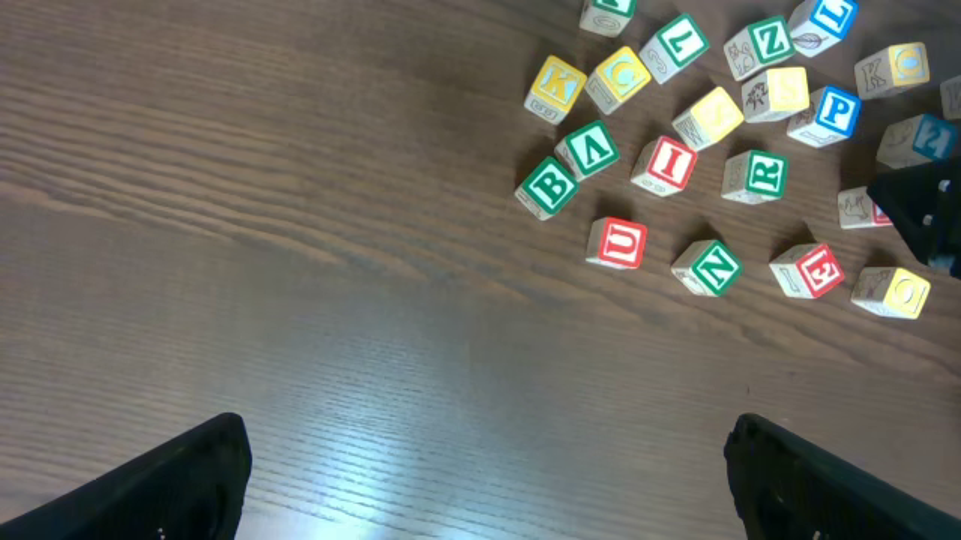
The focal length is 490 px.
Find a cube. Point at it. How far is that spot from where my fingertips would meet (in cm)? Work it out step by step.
Where the fingertips would meet: pixel (479, 443), depth ≈ 9.5 cm
Cube: pixel (679, 44), depth ≈ 33.8 cm
Ahead = object depth − fingertip depth = 33.8 − 9.5 = 24.3 cm
Right of the fingertips ≈ 13.7 cm
Down from the fingertips ≈ -19.2 cm
Distance = √(ahead² + right² + down²) = √(24.3² + 13.7² + (-19.2)²) = 33.9 cm
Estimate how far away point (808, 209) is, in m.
0.378
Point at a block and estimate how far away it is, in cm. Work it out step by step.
Pixel: (892, 291)
Edges: (883, 315), (898, 269)
Size in pixels = √((898 − 883)² + (315 − 269)²) = 48 px
Physical size ≈ 3.5 cm
Depth = focal length × physical size / size in pixels = 490 × 3.5 / 48 = 35.7 cm
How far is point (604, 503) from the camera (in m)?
0.361
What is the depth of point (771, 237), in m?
0.375
